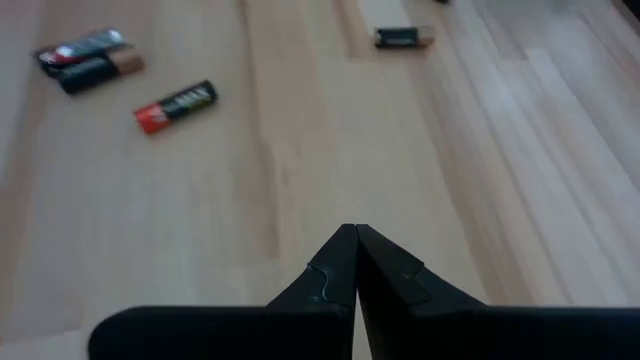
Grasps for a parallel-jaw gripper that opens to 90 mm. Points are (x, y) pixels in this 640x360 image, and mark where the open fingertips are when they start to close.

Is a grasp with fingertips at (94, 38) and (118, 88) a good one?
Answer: Yes

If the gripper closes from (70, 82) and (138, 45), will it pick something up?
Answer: No

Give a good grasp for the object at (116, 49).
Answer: [[43, 92], [142, 45]]

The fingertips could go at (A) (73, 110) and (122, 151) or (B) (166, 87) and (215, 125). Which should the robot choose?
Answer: B

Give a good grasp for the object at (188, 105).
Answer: [[166, 93], [195, 131]]

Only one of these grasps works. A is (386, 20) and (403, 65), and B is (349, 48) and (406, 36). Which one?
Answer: A

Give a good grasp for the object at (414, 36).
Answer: [[360, 41], [442, 37]]

